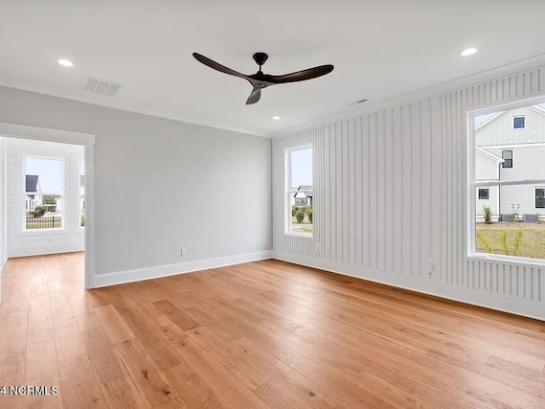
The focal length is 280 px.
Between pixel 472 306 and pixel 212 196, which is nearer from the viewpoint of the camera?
pixel 472 306

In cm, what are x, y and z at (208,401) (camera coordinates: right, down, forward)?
(-39, 119, 170)

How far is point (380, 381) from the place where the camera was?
6.14ft

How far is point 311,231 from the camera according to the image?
5.36 meters

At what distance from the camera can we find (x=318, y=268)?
5075 mm

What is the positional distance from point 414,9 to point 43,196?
310 inches

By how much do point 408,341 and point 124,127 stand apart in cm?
450

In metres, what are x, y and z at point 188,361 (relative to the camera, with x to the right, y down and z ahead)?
(-0.64, 1.19, 2.13)

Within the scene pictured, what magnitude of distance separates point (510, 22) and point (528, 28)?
23 centimetres

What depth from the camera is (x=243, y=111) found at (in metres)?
4.57

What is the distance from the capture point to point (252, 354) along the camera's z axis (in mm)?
2219

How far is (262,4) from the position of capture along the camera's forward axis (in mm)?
2059

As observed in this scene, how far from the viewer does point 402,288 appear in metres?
3.86

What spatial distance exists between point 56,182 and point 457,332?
815cm

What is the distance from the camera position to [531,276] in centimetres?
289

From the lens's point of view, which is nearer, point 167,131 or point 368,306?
point 368,306

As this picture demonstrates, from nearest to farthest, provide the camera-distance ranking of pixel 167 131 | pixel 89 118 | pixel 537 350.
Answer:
pixel 537 350
pixel 89 118
pixel 167 131

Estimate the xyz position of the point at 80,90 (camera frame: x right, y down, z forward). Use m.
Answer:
(-2.49, -1.48, 3.67)

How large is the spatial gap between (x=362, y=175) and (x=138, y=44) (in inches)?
132

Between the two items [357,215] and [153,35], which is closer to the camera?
[153,35]

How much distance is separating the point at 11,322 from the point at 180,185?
2.69 m

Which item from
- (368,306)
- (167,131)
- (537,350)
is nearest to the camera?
(537,350)

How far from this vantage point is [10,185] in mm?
6122
